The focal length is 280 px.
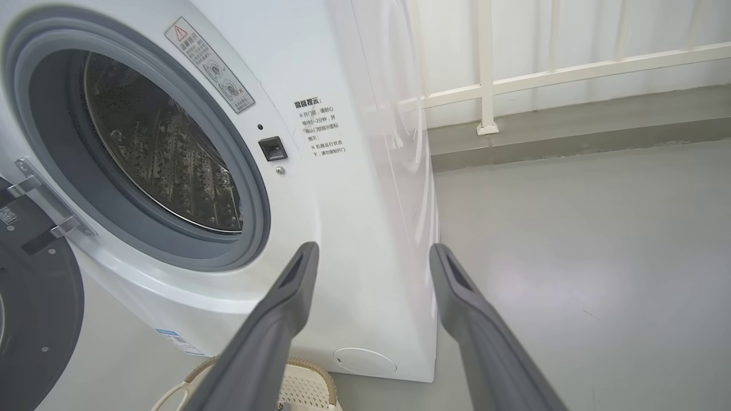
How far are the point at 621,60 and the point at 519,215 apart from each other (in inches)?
22.83

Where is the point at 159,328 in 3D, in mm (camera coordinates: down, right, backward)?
(260, -438, -565)

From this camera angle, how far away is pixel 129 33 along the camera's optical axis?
22.0cm

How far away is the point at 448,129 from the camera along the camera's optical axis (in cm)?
110.0

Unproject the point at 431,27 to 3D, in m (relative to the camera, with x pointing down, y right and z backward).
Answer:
(-0.546, 0.198, -0.837)

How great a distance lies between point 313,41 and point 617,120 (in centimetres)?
105.5

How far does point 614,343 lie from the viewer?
0.440 m

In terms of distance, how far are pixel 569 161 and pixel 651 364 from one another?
2.080 feet

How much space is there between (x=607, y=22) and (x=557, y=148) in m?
0.376

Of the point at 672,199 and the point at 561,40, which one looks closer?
the point at 672,199

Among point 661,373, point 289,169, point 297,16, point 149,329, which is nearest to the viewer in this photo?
point 297,16

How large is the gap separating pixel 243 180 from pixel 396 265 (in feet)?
0.599

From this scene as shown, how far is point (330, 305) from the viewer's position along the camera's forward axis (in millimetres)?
366

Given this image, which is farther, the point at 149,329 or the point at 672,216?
the point at 149,329

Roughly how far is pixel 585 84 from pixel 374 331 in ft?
3.559

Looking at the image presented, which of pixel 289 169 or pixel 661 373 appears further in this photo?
pixel 661 373

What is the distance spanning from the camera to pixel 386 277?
0.309 meters

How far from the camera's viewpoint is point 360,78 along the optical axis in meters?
0.207

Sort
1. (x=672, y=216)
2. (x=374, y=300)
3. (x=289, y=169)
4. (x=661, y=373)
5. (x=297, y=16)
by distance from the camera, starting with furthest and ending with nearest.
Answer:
(x=672, y=216) → (x=661, y=373) → (x=374, y=300) → (x=289, y=169) → (x=297, y=16)

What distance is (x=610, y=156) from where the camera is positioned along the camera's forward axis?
0.824m

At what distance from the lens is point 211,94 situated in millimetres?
240

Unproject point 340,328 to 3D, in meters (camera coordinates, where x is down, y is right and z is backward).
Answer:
(0.179, -0.038, -0.399)

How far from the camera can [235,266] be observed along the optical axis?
15.32 inches
